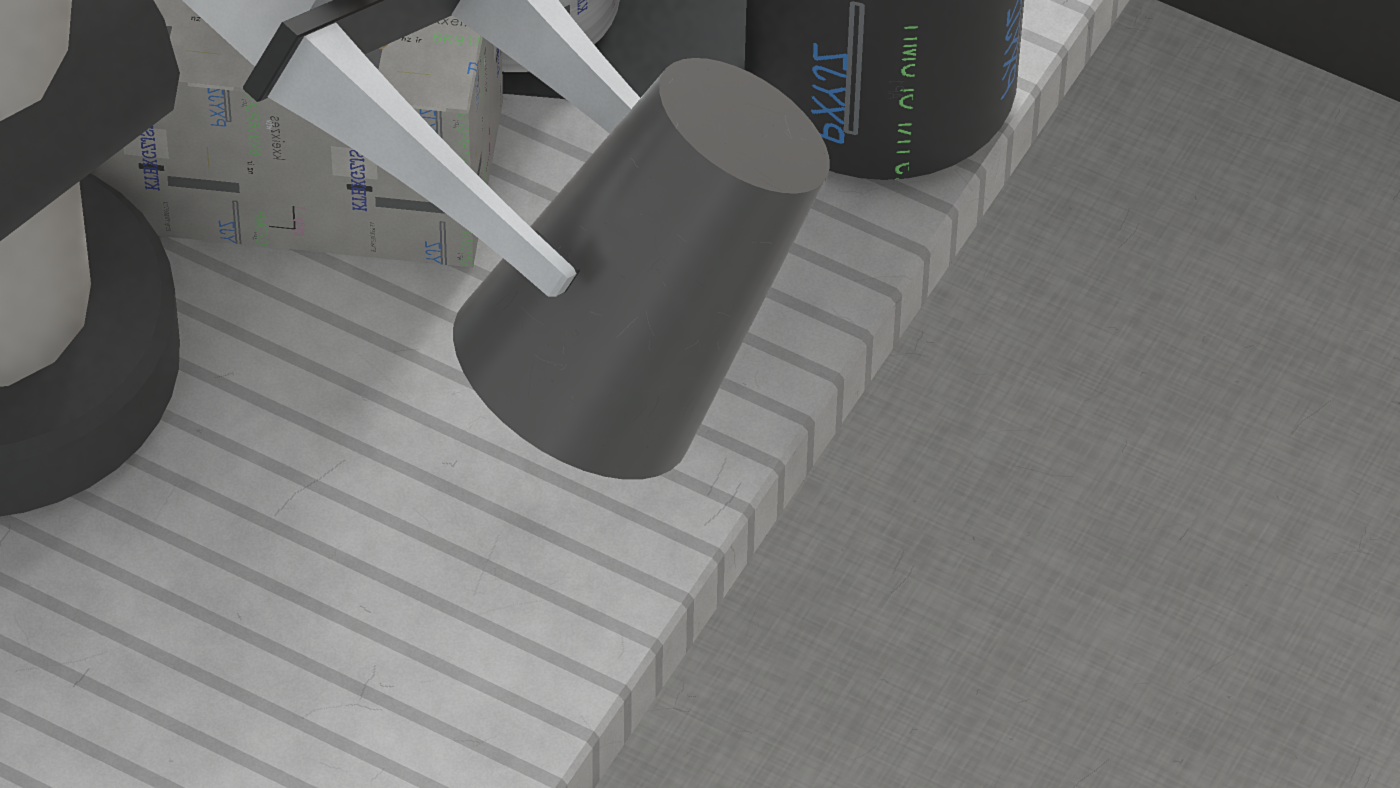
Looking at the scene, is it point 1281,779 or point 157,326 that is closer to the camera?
point 157,326

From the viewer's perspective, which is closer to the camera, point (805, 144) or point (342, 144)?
point (805, 144)

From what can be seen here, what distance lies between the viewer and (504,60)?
1.925 metres

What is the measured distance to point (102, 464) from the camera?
182.8 cm

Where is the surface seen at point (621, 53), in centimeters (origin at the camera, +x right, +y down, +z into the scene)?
(-2.6, -11.2, 194.3)

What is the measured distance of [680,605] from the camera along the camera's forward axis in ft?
5.947

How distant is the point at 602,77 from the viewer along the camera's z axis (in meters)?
1.532

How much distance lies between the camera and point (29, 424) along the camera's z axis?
71.16 inches

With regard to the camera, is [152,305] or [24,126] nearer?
[24,126]

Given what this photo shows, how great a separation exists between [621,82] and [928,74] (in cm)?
34.3

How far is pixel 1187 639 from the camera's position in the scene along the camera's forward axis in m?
2.739

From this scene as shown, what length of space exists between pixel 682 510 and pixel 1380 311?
107.9 centimetres

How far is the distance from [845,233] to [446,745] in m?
0.234

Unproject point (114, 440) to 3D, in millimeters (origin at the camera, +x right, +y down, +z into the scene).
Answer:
(-181, 14, 1824)

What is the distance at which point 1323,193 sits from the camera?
9.516ft

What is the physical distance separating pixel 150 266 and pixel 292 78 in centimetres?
38.1

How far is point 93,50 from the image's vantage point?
68.08 inches

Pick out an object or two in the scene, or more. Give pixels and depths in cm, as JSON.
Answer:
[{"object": "cup", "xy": [648, 273], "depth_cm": 146.5}]
